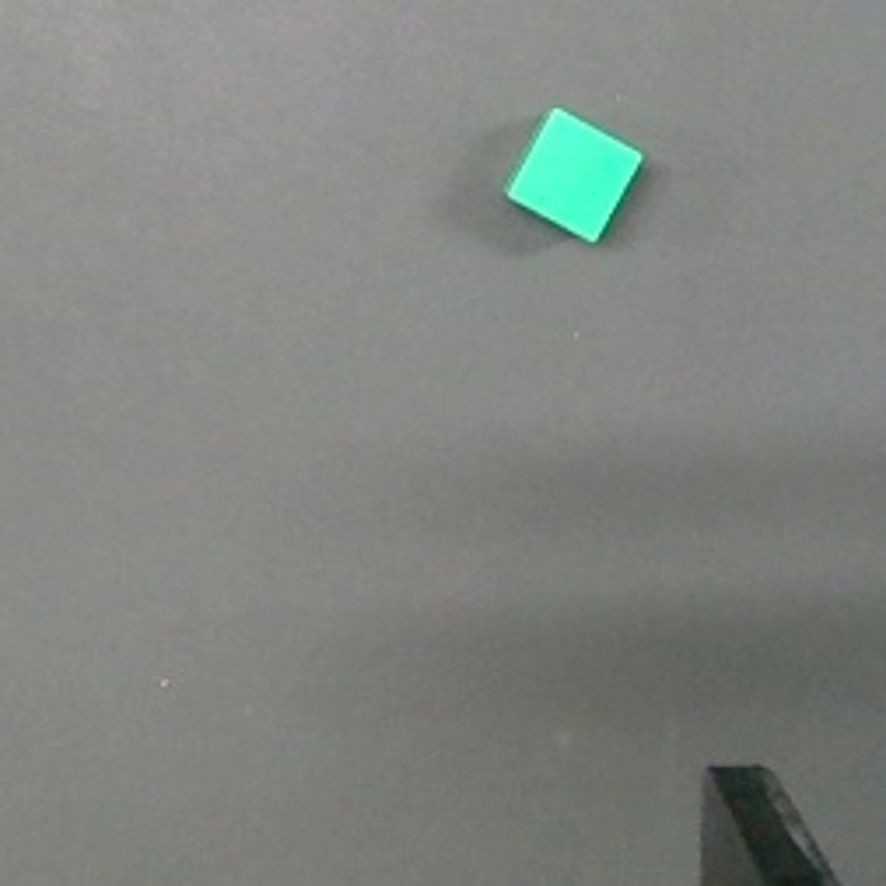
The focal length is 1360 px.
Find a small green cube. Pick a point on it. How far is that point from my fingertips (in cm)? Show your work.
Where the fingertips would meet: at (311, 860), depth ≈ 16.4 cm
Small green cube: at (576, 173), depth ≈ 47.7 cm
Forward = object depth - fingertip depth = 47.7 - 16.4 = 31.3 cm
Right of the fingertips ≈ 7.3 cm
Down from the fingertips ≈ -12.3 cm
Distance = √(forward² + right² + down²) = √(31.3² + 7.3² + (-12.3)²) = 34.4 cm
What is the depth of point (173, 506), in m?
0.522
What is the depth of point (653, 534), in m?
0.521
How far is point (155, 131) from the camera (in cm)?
50.4
